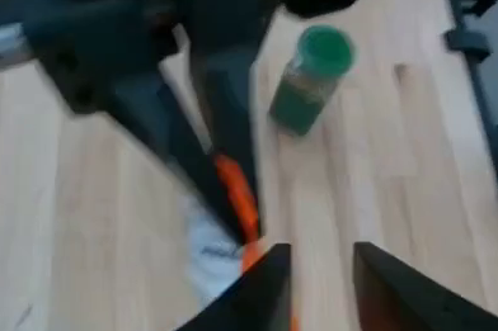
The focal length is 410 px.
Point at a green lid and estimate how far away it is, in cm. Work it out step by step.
Position in the image: (324, 45)
Opposite edges: (299, 51), (352, 51)
Span in the image = 352 - 299 = 53 px
Actual span: about 4.0 cm
Distance from the camera = focal length * actual span / span in the image = 410 * 4.0 / 53 = 30.9 cm
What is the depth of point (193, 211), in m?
0.351
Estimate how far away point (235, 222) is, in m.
0.127
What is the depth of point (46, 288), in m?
0.308
